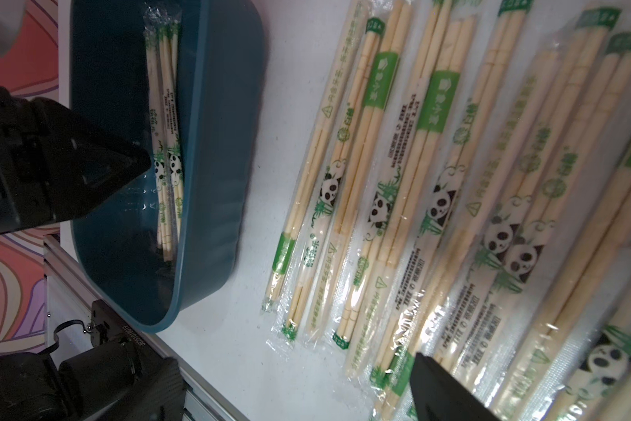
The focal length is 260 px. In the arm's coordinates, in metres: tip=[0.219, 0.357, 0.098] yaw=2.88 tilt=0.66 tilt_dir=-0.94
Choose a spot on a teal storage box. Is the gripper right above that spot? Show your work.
Teal storage box: pixel (221, 42)
Spot straight below the gripper: (372, 300)
Error right in the image ≈ -0.074 m
Error up in the image ≈ 0.143 m
Image right, in the arm's axes = (cos(yaw), sin(yaw)) = (cos(2.88), sin(2.88)) = (-0.966, 0.259)
Image up, in the arm's axes = (-sin(yaw), cos(yaw)) = (-0.259, -0.966)
Move = error right × image right + error up × image up = -0.074 × (-0.966, 0.259) + 0.143 × (-0.259, -0.966) = (0.034, -0.157) m
New position = tip + move = (0.219, 0.357) + (0.034, -0.157) = (0.253, 0.200) m
Distance to move = √(0.034² + (-0.157)²) = 0.161 m
Lined up (within 0.02 m)? 0.161 ≥ 0.02, so no
